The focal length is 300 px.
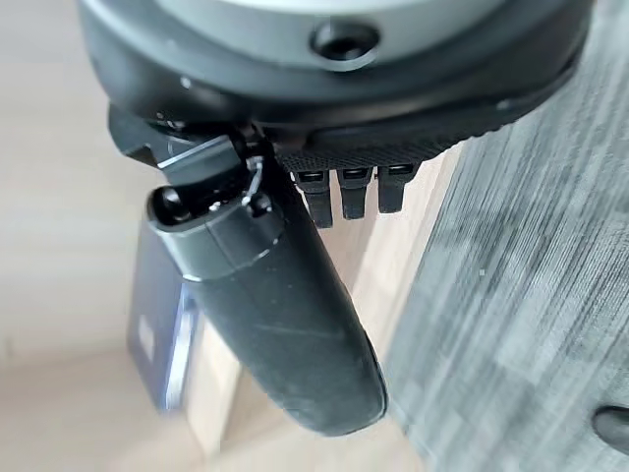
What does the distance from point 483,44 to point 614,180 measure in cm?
63.3

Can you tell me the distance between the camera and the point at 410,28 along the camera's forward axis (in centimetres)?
4.1

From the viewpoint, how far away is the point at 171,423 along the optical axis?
1.615ft

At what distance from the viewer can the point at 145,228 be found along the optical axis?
566 mm

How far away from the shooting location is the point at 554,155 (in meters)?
0.53

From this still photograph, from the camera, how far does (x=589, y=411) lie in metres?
0.49

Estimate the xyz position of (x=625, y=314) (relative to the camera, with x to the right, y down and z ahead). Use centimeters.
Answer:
(49.3, 10.8, 46.3)

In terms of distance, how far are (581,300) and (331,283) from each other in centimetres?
62.7

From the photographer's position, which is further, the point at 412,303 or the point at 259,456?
the point at 412,303

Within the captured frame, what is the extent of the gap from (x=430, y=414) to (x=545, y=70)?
800 millimetres

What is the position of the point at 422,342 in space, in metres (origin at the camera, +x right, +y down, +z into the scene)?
(0.255, 0.228, 0.698)

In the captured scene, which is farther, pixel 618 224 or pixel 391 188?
pixel 618 224

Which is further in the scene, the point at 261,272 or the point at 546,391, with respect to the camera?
the point at 546,391

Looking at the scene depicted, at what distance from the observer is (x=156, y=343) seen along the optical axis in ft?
1.70

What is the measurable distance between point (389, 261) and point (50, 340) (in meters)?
0.69

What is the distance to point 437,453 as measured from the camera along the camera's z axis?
673 millimetres

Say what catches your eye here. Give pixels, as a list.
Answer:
- labelled folder (158, 305)

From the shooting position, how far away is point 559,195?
0.52 metres
